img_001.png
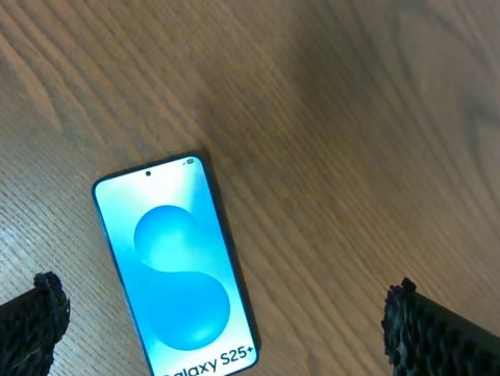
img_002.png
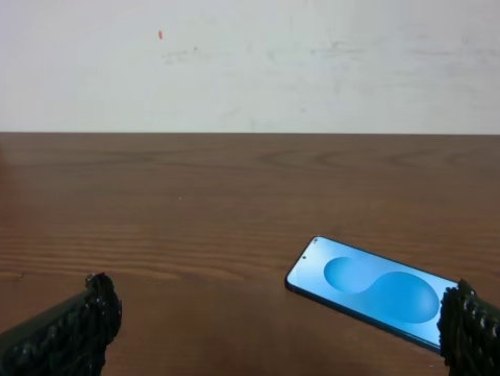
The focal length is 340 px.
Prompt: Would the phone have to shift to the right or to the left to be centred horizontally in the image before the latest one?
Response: Right.

